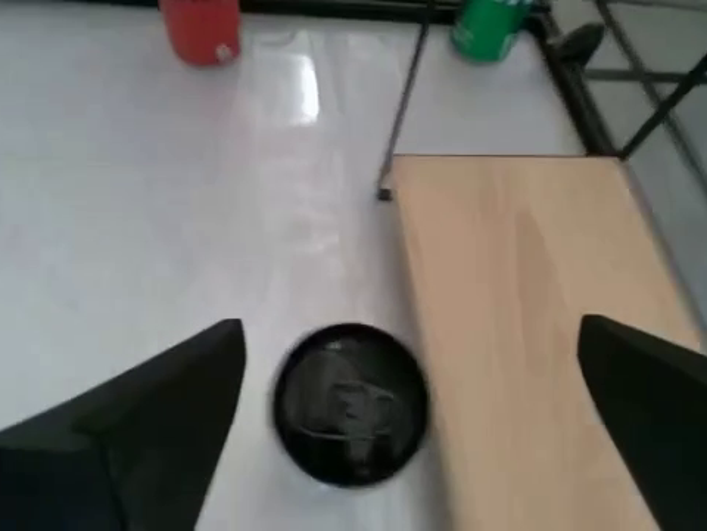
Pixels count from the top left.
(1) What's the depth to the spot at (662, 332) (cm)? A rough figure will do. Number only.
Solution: 31
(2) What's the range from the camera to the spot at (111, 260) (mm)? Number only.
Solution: 335
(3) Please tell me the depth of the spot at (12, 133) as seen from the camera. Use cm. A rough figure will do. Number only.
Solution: 37
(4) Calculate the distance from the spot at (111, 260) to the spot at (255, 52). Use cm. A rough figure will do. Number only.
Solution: 24
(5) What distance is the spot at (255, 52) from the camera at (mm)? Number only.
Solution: 450
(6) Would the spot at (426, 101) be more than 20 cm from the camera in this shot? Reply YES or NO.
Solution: YES.
